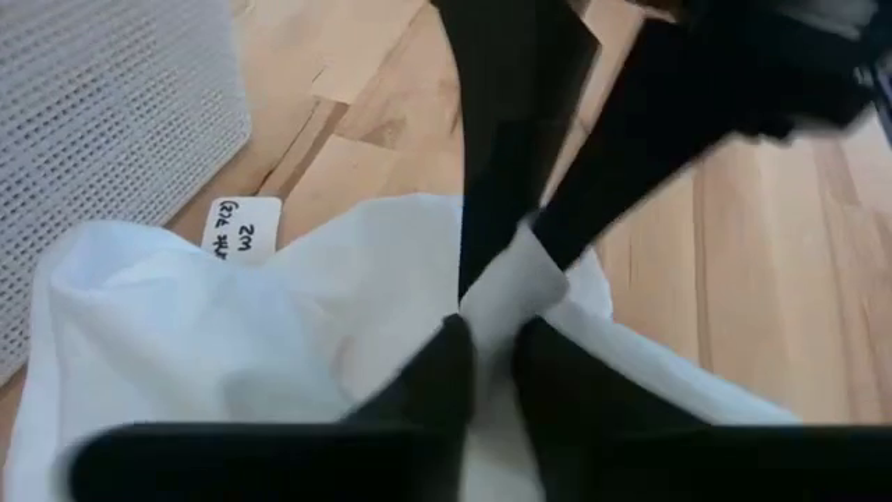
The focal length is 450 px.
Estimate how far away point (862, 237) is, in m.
0.27
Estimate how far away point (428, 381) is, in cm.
6.9
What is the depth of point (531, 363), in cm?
8.2
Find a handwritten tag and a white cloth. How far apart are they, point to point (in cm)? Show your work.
Handwritten tag: at (244, 230), depth ≈ 23.0 cm
White cloth: at (488, 314), depth ≈ 9.5 cm
Offset across the image ≈ 11.6 cm
Depth offset = 23.0 - 9.5 = 13.5 cm
Distance = sqrt(offset across the image^2 + depth offset^2) = sqrt(11.6^2 + 13.5^2) = 17.8 cm
